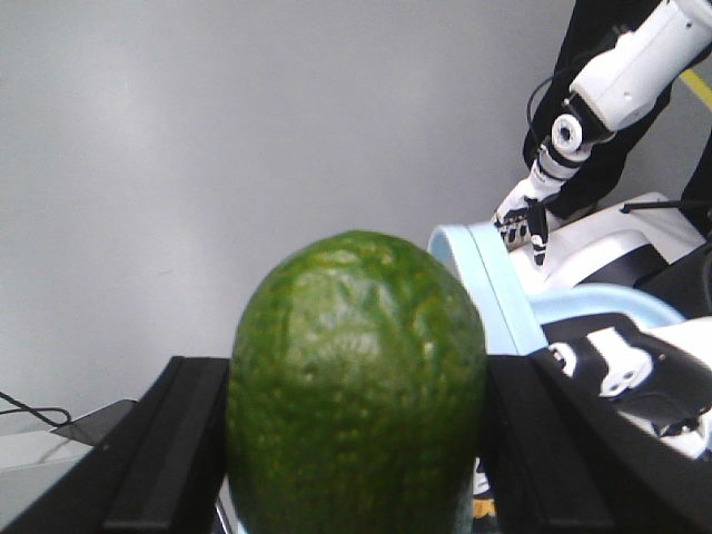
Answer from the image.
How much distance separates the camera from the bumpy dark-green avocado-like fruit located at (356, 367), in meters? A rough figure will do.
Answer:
Around 0.10 m.
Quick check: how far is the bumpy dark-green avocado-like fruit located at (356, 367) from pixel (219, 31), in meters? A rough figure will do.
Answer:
Around 1.88 m.
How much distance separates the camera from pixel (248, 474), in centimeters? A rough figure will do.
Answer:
Around 11 cm.
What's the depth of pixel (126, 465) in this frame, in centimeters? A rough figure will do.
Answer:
Around 9 cm.
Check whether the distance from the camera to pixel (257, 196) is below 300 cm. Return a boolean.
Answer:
True
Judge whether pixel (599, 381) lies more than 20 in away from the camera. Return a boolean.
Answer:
False
